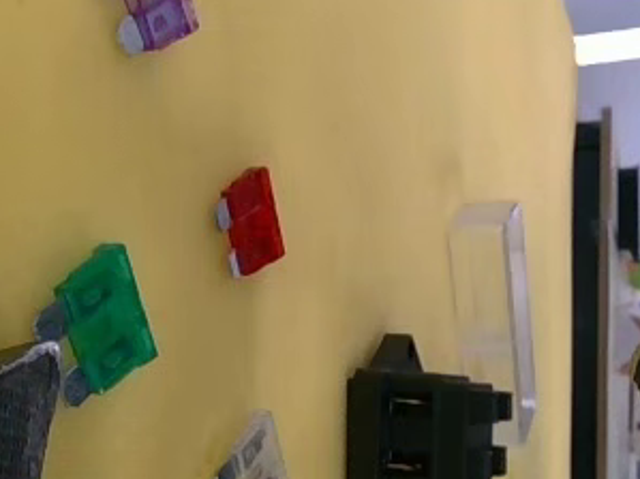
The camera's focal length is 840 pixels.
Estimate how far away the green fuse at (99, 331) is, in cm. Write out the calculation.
Real span ≈ 1.8 cm
Endpoints: (71, 270), (121, 379)
Apparent span = √((121 - 71)² + (379 - 270)²) = 120 px
Depth = focal length · real span / apparent span = 840 · 1.8 / 120 = 12.6 cm
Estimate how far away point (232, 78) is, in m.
0.164
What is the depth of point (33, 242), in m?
0.111
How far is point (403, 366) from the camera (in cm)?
23.3
